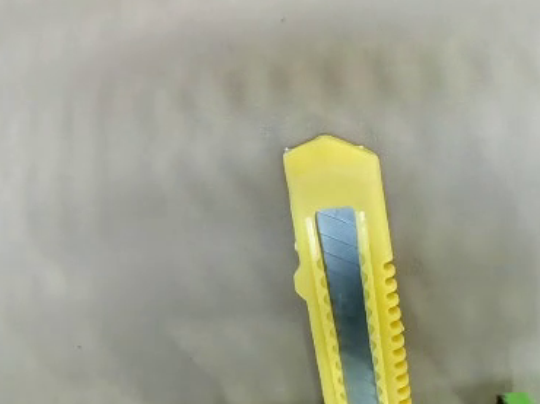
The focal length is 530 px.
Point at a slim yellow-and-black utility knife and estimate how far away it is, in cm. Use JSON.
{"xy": [345, 277], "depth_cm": 13.0}
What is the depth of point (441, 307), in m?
0.14
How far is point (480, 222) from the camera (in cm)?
13.2
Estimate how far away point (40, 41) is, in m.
0.12
